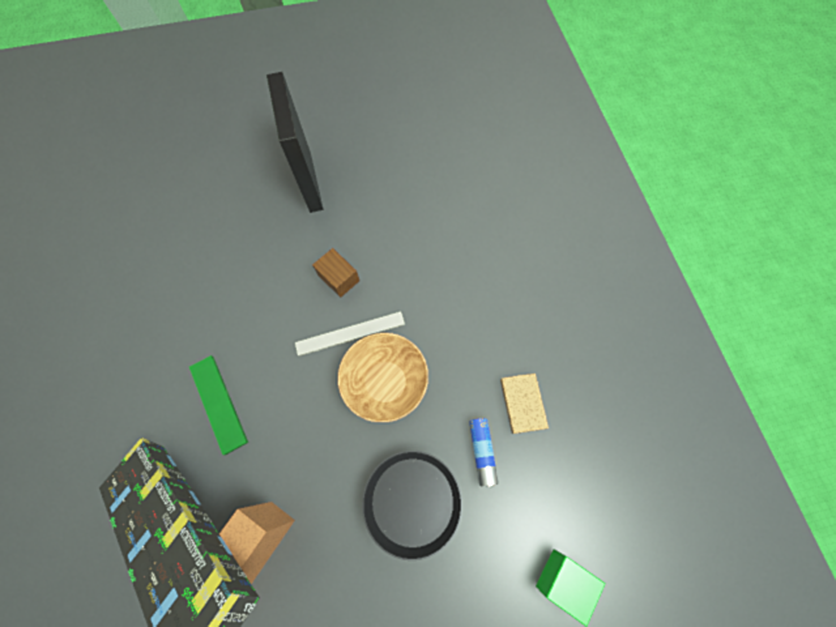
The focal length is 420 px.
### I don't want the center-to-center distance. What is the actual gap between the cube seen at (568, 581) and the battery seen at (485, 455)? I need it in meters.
0.084

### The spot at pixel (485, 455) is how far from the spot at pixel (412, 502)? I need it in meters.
0.094

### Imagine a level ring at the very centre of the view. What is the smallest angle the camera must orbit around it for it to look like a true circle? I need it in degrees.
21

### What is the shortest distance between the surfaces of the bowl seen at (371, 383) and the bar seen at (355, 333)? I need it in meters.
0.027

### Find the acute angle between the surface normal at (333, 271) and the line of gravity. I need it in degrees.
0

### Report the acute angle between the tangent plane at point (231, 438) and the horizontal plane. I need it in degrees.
0

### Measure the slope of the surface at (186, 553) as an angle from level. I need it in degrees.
33

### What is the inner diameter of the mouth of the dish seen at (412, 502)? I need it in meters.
0.101

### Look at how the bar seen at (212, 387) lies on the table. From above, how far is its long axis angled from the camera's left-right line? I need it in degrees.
60

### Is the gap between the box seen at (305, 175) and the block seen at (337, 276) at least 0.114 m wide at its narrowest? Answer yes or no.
no

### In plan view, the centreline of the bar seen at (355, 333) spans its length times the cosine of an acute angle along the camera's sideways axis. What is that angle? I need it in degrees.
17

